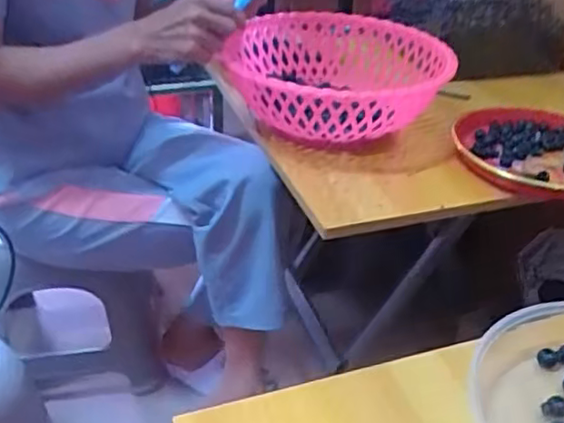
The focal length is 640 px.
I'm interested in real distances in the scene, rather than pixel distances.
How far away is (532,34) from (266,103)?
63.0cm

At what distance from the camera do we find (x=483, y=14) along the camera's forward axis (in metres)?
1.060

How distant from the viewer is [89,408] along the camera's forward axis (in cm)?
112.3

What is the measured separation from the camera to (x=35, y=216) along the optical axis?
33.41 inches

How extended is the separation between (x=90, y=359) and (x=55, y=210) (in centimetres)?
34.7

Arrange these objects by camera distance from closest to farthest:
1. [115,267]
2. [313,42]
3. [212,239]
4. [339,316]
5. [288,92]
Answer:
1. [288,92]
2. [212,239]
3. [115,267]
4. [313,42]
5. [339,316]

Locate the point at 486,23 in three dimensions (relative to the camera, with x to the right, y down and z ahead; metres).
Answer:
(0.350, -0.323, 1.082)

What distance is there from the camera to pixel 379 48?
3.210ft

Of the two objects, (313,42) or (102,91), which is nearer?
(102,91)

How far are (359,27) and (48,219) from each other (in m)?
0.564

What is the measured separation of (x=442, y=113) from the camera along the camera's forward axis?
995 millimetres

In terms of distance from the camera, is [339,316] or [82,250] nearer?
[82,250]

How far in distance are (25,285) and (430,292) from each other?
661mm

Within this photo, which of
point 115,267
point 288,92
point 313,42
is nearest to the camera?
point 288,92

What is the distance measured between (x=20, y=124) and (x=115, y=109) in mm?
123

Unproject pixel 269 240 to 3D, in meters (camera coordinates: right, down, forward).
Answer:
(-0.016, 0.037, 0.821)

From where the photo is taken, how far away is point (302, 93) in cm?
71.5

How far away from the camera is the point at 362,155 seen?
0.803 meters

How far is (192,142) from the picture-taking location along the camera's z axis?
862mm

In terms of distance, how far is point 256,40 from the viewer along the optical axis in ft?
3.156

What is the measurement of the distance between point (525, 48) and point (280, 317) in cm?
71.5

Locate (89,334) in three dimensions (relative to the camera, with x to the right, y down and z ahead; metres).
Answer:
(-0.407, 0.261, 1.364)
